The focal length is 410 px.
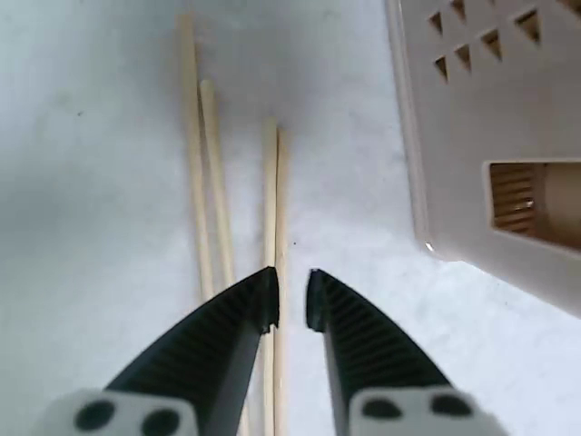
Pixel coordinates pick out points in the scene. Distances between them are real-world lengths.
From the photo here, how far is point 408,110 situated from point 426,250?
0.217ft

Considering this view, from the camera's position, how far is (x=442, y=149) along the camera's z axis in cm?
16.5

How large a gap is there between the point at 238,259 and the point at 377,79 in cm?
10.2

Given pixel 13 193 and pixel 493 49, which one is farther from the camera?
pixel 13 193

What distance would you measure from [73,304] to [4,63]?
0.101m

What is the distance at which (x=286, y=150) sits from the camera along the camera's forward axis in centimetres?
17.9

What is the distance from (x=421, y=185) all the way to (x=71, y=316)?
0.538 ft

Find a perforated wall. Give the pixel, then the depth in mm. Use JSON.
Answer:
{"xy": [490, 110], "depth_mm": 131}

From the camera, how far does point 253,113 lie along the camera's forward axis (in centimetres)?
17.6

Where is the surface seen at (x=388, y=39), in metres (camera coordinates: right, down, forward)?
(0.040, -0.079, 0.183)

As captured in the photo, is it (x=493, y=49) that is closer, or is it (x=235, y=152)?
(x=493, y=49)

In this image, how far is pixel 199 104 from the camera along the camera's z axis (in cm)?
17.3

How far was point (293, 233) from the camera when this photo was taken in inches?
7.27

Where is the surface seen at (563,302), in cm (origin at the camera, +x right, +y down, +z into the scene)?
(7.8, 2.5, 12.1)

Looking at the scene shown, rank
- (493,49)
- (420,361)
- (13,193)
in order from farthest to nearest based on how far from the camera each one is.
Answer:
(13,193) > (493,49) > (420,361)

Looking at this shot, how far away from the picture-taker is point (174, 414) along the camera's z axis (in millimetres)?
73

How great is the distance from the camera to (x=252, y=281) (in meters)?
0.129

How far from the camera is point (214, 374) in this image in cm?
8.9
